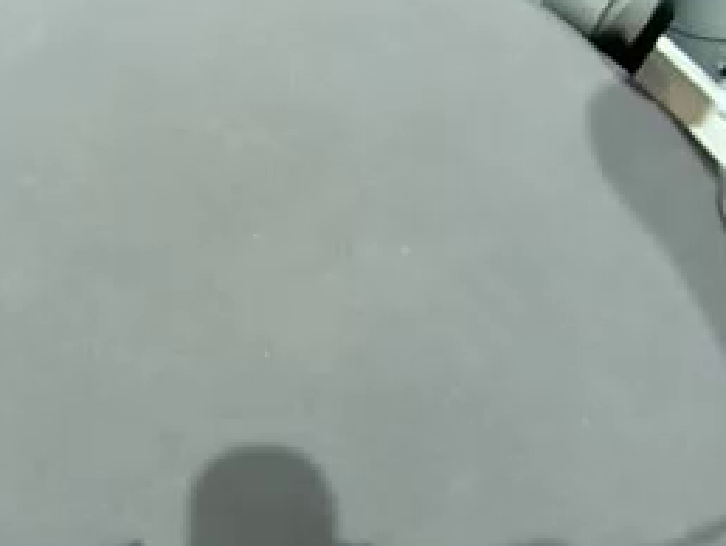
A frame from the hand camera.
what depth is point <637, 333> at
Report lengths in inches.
Close to 14.4 inches.
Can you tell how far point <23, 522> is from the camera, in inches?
I'd say 9.2 inches.
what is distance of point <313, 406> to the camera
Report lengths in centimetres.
I'd estimate 29.5 centimetres.
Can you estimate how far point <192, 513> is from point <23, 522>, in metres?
I get 0.086 metres.
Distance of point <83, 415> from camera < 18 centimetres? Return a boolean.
False
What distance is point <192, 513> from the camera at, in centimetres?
25.7 centimetres or so.
